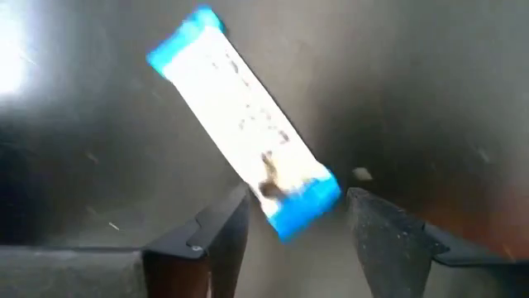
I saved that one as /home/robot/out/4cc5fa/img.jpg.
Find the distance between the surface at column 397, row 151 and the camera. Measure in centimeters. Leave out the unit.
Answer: 9.8
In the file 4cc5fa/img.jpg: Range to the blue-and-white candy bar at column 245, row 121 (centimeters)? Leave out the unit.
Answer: 10.5
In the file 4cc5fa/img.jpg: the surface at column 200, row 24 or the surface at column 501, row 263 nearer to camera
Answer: surface at column 501, row 263
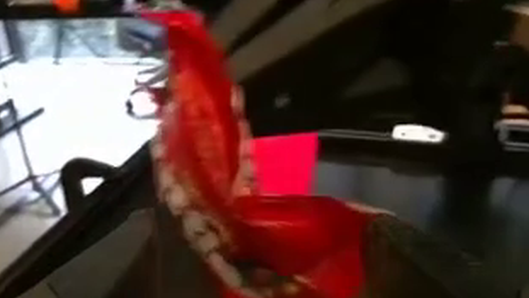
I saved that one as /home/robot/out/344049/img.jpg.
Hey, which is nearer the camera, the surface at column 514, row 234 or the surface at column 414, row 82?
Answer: surface at column 414, row 82
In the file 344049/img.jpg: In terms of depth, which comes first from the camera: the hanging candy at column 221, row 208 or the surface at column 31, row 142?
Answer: hanging candy at column 221, row 208
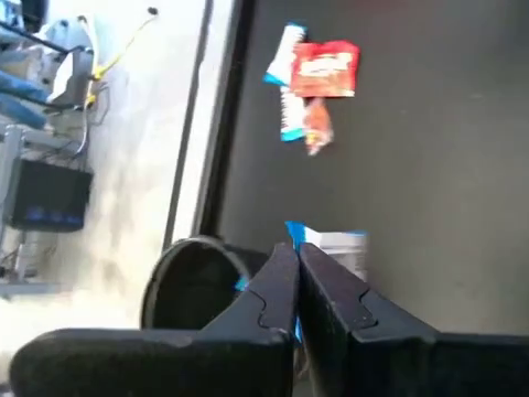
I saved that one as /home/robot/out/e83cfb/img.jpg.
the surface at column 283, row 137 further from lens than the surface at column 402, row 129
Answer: yep
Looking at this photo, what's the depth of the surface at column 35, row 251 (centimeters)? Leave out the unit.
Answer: 290.2
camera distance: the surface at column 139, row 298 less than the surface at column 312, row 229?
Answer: nope
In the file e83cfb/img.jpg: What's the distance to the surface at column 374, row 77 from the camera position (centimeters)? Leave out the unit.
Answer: 40.2
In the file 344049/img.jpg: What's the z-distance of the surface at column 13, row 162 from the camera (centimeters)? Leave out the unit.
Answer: 259.1
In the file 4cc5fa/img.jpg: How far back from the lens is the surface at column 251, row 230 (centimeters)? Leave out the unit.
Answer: 11.6
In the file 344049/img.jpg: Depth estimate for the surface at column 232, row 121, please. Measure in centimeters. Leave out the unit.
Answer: 10.3
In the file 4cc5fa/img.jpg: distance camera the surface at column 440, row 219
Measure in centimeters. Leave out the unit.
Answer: 9.8
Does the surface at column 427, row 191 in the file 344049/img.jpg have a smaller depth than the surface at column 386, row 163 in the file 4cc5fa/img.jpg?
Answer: nope
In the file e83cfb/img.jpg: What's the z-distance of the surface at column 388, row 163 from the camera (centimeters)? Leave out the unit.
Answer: 37.5
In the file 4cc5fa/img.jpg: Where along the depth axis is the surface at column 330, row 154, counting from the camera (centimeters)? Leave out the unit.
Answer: 10.4
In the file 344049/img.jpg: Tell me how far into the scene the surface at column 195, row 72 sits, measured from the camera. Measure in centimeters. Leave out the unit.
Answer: 10.2
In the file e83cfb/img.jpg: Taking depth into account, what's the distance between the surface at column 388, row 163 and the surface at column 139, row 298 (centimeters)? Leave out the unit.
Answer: 195.8
